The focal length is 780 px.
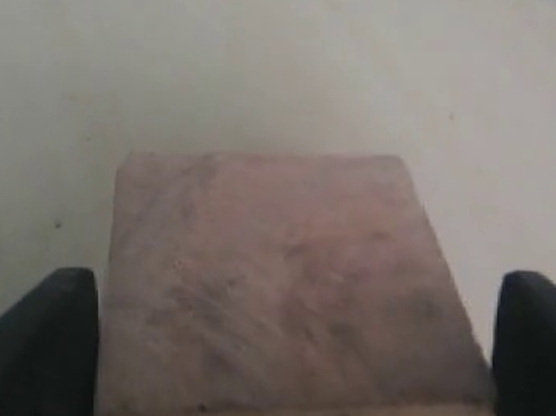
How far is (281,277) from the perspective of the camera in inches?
4.85

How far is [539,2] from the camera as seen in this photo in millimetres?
347

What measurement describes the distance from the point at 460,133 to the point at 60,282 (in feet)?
0.633

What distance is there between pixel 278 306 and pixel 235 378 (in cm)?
1.8

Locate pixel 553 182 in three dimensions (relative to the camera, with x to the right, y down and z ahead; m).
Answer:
(0.094, -0.009, 0.266)

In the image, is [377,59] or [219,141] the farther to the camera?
[377,59]

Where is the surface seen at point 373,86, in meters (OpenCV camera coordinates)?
(0.036, -0.045, 0.288)

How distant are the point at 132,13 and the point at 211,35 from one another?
33mm

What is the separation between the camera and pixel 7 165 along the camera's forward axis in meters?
0.240

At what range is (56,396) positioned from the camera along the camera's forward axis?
10.5 centimetres

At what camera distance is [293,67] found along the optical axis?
29.0 cm

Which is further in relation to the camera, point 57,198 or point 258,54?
point 258,54

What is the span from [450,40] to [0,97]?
176mm

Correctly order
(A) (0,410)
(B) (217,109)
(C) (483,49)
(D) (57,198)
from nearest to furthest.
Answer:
(A) (0,410), (D) (57,198), (B) (217,109), (C) (483,49)

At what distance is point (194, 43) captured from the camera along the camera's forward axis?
11.49 inches

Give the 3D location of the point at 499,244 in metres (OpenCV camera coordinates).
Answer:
(0.068, 0.011, 0.244)

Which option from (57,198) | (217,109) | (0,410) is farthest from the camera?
(217,109)

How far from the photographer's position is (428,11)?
1.079ft

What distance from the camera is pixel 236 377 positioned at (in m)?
0.088

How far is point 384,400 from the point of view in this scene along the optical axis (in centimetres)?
8.4

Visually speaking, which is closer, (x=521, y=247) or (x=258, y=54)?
(x=521, y=247)

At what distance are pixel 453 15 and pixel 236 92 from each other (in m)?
0.114

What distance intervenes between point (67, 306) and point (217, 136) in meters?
0.155
